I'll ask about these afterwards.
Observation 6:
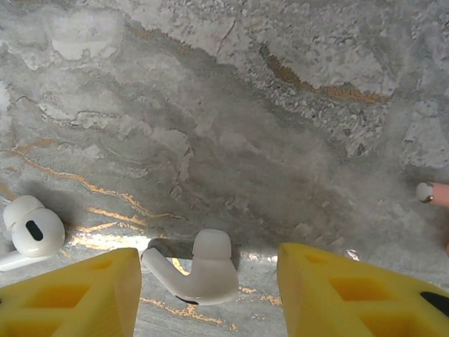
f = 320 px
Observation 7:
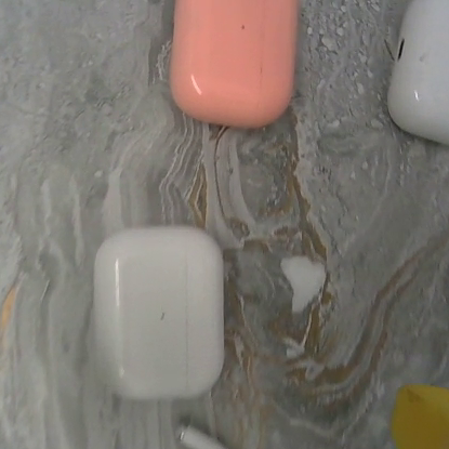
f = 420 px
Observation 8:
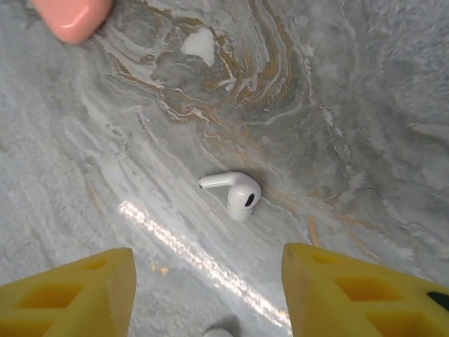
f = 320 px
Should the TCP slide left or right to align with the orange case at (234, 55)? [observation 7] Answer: right
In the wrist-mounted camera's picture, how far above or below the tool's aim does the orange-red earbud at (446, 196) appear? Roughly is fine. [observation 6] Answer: up by 2 cm
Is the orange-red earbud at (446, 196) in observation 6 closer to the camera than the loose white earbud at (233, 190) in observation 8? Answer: yes
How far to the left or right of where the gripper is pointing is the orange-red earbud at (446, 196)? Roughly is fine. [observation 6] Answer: right by 7 cm
